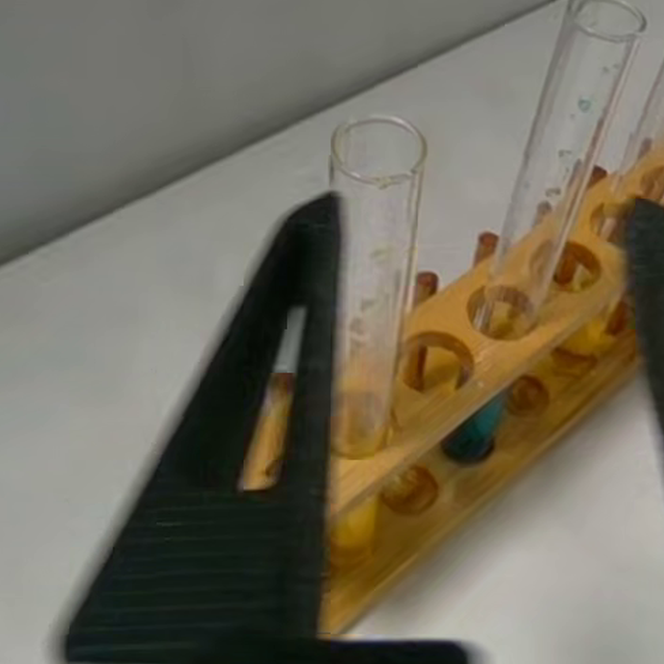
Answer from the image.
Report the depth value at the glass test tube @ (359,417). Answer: Measured from the camera, the glass test tube @ (359,417) is 0.219 m away.
